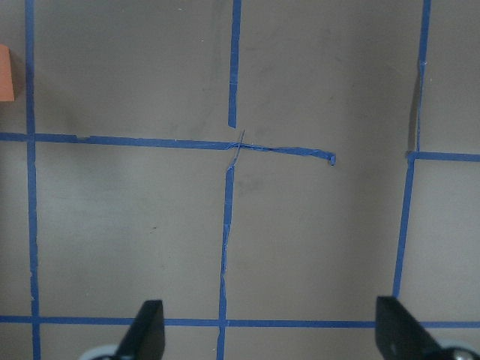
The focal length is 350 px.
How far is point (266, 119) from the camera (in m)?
0.435
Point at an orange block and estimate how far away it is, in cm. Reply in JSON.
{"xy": [5, 67], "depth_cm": 39.9}
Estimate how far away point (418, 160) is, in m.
0.454
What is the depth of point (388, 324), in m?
0.132
